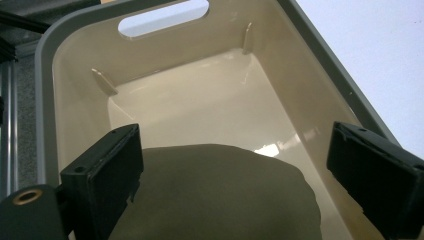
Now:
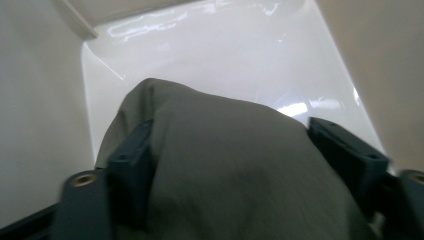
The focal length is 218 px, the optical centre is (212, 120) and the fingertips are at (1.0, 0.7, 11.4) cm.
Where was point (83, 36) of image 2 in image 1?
[109, 93]
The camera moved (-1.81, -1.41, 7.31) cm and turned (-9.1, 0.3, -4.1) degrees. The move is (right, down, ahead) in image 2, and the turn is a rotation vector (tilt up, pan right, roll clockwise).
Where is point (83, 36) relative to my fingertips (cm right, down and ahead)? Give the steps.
Same point in image 1: (109, 93)
Lens distortion: small
Corrected for the turn = (109, 93) rotated by (9.1, -0.3, 4.1) degrees = (107, 49)
Parallax in x = 107 - 83 = 24 px
Pixels from centre = 107 - 212 = -105 px
Depth = (focal length × move right - pixels from centre × move ahead) / parallax = (218 × (-1.81) - (-105) × 7.31) / 24 = (-394.58 - (-767.55)) / 24 = 372.97 / 24 = 15.5 cm
Right of the camera = (x - centre x) × depth / focal length = (83 - 212) × 15.5 / 218 = -9.2 cm
Down from the camera = (y - centre y) × depth / focal length = (36 - 120) × 15.5 / 218 = -6.0 cm
Offset = (right, down, depth) - fingertips = (-9.2, -6.0, 15.5) - (1.0, 0.7, 11.4) = (-10.2, -6.7, 4.1) cm
Between the fingers? no
